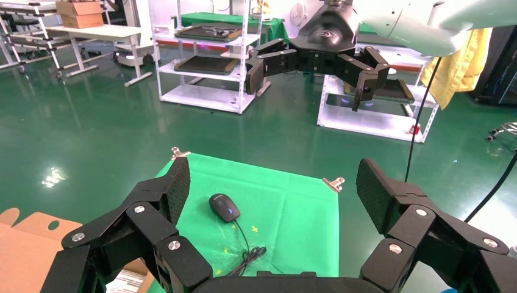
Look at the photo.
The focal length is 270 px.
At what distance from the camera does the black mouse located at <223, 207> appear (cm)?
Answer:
75.4 cm
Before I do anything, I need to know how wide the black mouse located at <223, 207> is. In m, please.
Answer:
0.058 m
